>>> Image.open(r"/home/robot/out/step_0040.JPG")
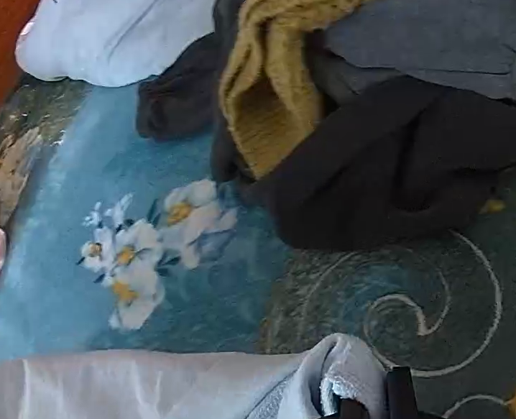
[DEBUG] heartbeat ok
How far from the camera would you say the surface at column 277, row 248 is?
Roughly 313 millimetres.

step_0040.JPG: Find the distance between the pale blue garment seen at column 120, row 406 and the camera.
Its depth is about 187 millimetres.

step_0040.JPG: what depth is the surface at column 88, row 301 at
Estimated at 434 millimetres.

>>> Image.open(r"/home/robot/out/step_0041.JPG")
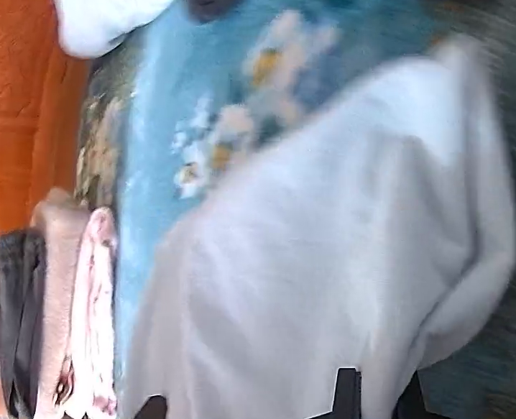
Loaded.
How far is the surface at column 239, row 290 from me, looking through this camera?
Maybe 155 millimetres.

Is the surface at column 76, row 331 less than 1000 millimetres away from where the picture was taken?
yep

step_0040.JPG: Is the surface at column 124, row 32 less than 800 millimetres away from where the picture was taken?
yep

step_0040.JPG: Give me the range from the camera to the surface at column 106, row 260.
Somewhere near 442 millimetres.

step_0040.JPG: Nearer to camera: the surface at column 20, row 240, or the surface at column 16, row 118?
The surface at column 20, row 240, by the look of it.

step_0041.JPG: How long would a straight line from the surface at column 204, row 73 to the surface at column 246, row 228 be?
roughly 239 millimetres

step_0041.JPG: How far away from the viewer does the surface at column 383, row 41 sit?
The surface at column 383, row 41 sits about 178 millimetres away.

